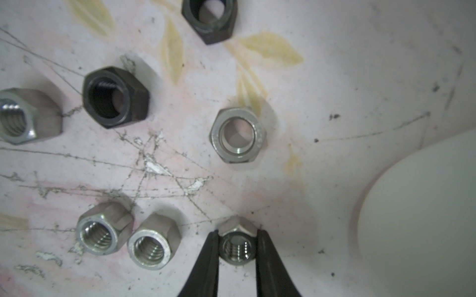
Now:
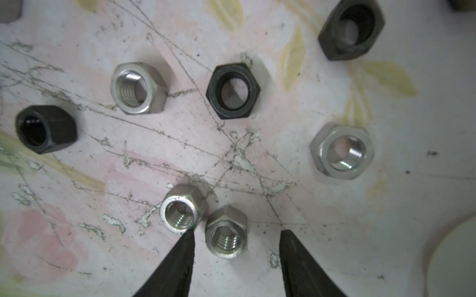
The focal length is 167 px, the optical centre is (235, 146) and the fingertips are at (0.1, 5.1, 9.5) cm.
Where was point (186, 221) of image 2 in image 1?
[107, 240]
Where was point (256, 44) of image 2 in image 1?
[132, 44]
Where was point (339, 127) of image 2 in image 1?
[224, 111]
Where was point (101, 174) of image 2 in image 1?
[21, 211]
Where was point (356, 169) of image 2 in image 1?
[250, 150]
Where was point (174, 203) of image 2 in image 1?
[93, 224]
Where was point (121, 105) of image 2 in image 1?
[5, 137]
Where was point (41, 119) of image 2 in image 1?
out of view
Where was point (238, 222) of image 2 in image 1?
[156, 230]
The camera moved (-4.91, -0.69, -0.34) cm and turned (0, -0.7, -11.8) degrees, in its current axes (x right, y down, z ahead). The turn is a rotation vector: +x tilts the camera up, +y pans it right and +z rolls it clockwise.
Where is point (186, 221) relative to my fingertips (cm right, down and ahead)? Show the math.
Match in image 1: (107, 240)
Lens distortion: small
Without the rotation = (107, 240) rotated by (0, 0.7, 11.8) degrees = (94, 211)
Disparity in x = 94 - 186 = -92 px
Pixels from centre = 94 - 235 = -141 px
Depth = (focal length × move right - pixels from centre × move ahead) / disparity = (167 × (-4.91) - (-141) × (-0.34)) / (-92) = (-819.97 - 47.94) / (-92) = -867.91 / (-92) = 9.4 cm
Right of the camera ≈ -2.8 cm
Down from the camera ≈ 4.0 cm
From the fingertips = (right, down, depth) - fingertips = (-2.8, 4.0, 9.4) - (0.1, 5.1, 9.5) = (-2.9, -1.1, -0.1) cm
Between the fingers? maybe
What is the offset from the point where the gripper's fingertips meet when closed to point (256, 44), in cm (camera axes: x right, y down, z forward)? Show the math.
Match in image 1: (132, 44)
Lens distortion: small
Without the rotation = (132, 44) rotated by (0, 0.7, 11.8) degrees = (158, 26)
Disparity in x = 158 - 256 = -98 px
Pixels from centre = 158 - 235 = -77 px
Depth = (focal length × move right - pixels from centre × move ahead) / disparity = (167 × (-4.91) - (-77) × (-0.34)) / (-98) = (-819.97 - 26.18) / (-98) = -846.15 / (-98) = 8.6 cm
Right of the camera ≈ 1.1 cm
Down from the camera ≈ -4.9 cm
From the fingertips = (right, down, depth) - fingertips = (1.1, -4.9, 8.6) - (0.1, 5.1, 9.5) = (1.0, -10.0, -0.9) cm
Between the fingers? no
